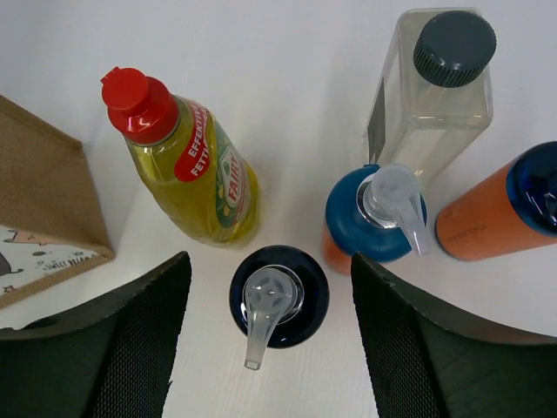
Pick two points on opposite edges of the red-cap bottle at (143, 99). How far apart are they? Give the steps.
Real size ≈ 2.8 cm
Opposite edges: (114, 124), (162, 84)
Size in the image = √((162 − 114)² + (124 − 84)²) = 62 px
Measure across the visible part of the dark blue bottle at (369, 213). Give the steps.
Real size ≈ 5.3 cm
Opposite edges: (357, 168), (382, 261)
Size in the image = √((382 − 357)² + (261 − 168)²) = 96 px
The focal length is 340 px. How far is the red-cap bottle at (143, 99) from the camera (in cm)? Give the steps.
Depth = focal length × real size ÷ size in the image = 340 × 2.8 ÷ 62 = 15.4 cm
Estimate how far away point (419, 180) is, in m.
0.25
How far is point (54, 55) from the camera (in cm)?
40.8
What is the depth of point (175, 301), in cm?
12.6
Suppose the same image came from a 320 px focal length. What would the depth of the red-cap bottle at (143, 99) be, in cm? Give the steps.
Depth = focal length × real size ÷ size in the image = 320 × 2.8 ÷ 62 = 14.5 cm
